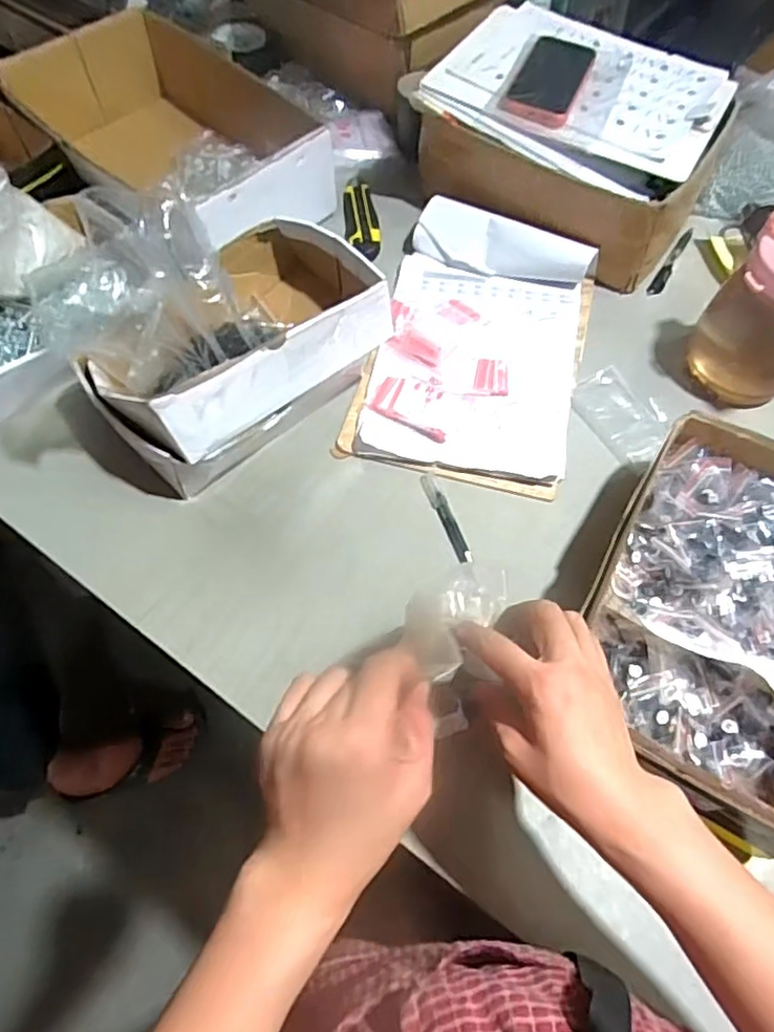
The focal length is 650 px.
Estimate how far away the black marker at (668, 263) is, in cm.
80.6
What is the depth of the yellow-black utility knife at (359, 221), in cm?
80.6
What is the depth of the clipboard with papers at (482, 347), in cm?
70.0
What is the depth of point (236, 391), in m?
0.544
